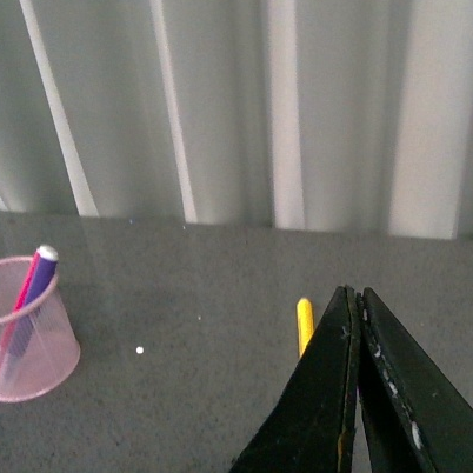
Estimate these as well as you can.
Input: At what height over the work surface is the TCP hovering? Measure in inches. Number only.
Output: 11.3
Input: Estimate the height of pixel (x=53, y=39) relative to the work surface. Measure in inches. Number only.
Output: 10.1
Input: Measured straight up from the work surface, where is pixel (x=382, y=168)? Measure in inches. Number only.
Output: 3.2
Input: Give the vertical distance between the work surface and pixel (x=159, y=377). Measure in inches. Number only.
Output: 0.0
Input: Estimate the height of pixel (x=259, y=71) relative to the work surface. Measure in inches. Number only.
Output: 8.3
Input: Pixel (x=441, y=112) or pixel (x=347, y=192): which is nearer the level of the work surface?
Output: pixel (x=347, y=192)
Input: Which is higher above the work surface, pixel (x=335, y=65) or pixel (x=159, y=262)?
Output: pixel (x=335, y=65)
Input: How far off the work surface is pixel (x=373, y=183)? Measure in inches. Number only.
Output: 2.2
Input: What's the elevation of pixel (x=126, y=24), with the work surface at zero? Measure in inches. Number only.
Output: 10.4
